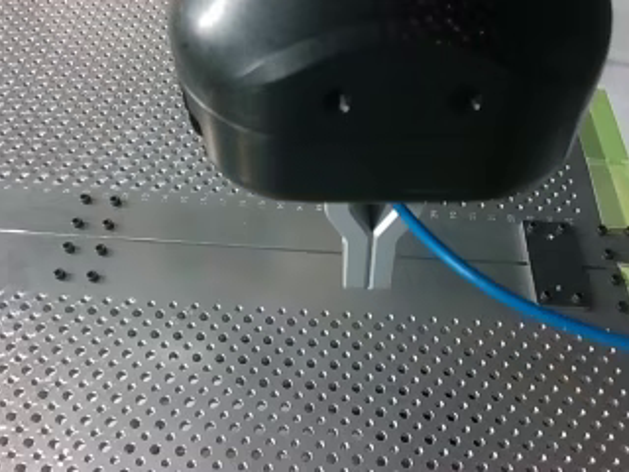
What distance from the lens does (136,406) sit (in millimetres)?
490

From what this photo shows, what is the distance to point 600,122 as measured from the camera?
70.8 cm

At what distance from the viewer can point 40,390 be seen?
497 mm

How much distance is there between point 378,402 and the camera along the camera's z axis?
50.0cm

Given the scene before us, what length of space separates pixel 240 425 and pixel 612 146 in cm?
51.6

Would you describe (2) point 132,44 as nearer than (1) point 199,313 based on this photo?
No

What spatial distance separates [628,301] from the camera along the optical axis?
0.564 m

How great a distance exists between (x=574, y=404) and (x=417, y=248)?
0.648ft

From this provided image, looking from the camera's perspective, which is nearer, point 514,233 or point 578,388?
point 578,388

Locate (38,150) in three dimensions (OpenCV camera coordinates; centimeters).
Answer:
(-29.6, -9.1, 65.0)

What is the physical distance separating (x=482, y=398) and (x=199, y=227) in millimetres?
312

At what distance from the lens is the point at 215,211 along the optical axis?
24.05 inches

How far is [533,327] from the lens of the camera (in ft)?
1.790

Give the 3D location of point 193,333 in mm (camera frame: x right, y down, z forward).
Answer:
(-108, 87, 531)

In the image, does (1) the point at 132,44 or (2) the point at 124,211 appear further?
(1) the point at 132,44

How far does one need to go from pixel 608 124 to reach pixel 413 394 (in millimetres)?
422

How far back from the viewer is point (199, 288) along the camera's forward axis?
0.558m
